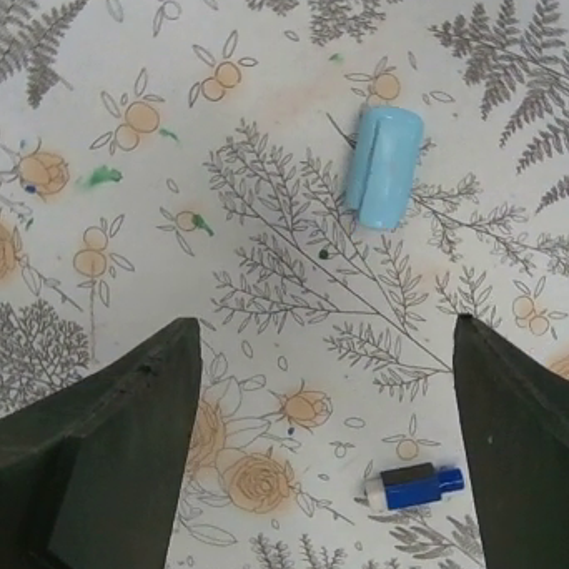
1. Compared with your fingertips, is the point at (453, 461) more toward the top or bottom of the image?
bottom
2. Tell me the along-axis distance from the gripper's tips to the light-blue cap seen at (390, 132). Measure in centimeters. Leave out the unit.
10.3
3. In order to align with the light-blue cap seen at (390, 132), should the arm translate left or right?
right
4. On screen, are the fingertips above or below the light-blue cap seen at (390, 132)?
below
